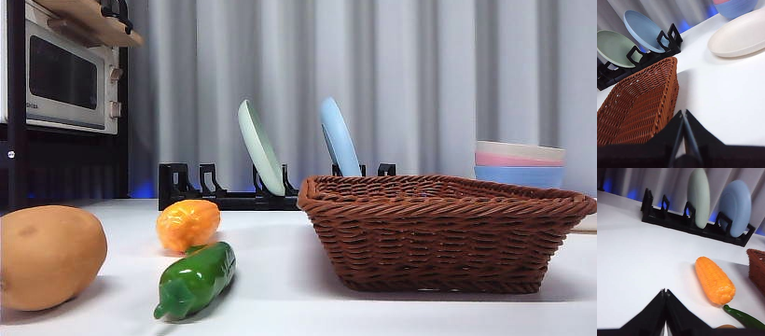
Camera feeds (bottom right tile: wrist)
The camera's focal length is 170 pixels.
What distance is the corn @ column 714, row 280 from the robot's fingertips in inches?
7.9

